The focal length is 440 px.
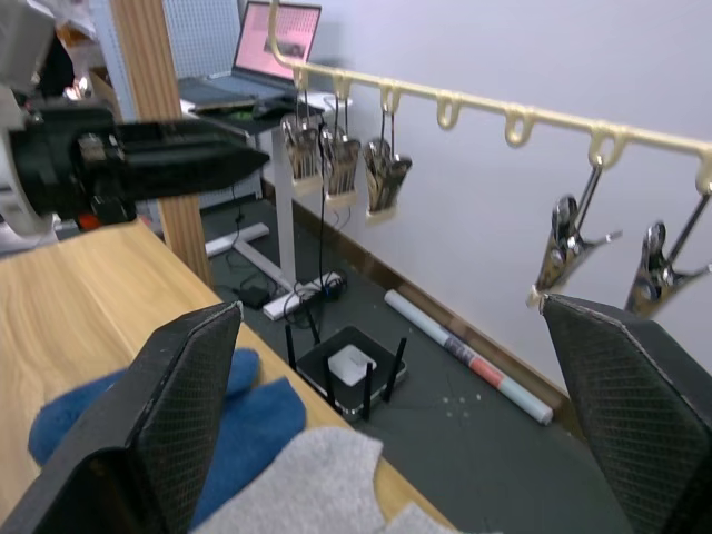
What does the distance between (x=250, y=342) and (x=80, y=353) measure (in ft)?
0.525

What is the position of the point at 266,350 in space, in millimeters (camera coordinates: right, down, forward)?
(-89, 82, 421)

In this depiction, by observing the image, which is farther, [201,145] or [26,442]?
[26,442]

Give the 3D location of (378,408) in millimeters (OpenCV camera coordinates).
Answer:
(55, 375, 1146)

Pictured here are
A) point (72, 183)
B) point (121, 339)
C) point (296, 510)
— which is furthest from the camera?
point (121, 339)

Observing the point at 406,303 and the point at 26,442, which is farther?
the point at 406,303

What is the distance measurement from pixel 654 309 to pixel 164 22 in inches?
19.59

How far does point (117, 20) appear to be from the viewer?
0.416m

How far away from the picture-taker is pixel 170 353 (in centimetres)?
7.4

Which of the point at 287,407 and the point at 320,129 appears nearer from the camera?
the point at 320,129

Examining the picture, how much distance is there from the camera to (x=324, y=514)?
303 mm

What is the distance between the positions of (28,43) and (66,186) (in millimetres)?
61

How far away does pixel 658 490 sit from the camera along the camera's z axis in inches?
2.65

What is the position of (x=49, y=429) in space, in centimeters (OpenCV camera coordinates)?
(-23.6, 12.5, 32.9)

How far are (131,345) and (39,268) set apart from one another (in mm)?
198

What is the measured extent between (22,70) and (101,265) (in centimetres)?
39.2

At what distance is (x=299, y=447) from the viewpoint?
34.4cm

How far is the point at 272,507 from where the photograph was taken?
1.003 feet

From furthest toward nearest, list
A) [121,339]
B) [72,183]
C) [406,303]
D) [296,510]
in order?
[406,303] → [121,339] → [296,510] → [72,183]

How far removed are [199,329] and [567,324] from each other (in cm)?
7.8

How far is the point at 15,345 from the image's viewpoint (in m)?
0.412

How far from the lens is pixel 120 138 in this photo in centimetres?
21.4

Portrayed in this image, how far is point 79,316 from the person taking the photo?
448 mm
